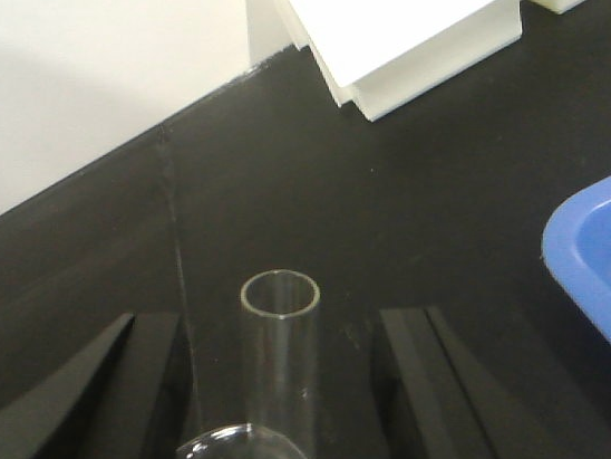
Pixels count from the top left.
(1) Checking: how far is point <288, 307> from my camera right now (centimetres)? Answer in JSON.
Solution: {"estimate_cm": 13.9}
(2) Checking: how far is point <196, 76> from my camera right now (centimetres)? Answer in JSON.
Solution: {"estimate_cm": 58.4}
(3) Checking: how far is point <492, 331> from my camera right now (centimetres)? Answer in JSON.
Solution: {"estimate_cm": 27.3}
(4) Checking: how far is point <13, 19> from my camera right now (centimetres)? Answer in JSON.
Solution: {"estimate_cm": 50.2}
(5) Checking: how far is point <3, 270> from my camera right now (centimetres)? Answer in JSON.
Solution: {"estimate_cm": 52.9}
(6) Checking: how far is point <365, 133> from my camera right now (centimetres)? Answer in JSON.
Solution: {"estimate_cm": 42.5}
